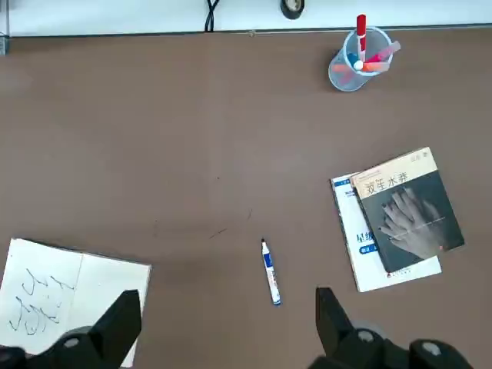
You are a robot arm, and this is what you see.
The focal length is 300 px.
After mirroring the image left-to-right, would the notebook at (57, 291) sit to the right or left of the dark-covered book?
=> right
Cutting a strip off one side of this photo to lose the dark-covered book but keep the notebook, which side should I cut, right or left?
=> right
